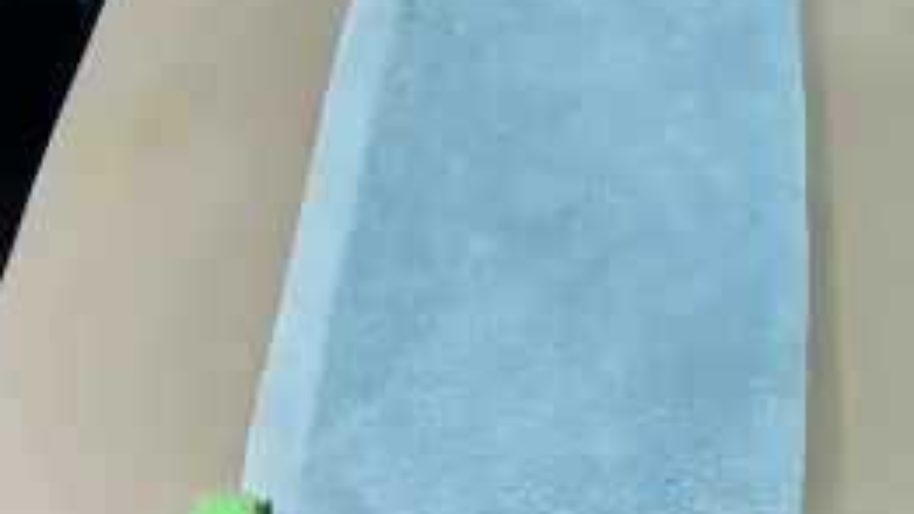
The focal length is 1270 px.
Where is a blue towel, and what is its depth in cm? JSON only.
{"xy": [541, 340], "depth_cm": 40.9}
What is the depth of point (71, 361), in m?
0.424
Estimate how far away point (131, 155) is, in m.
0.480
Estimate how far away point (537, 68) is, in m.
0.480
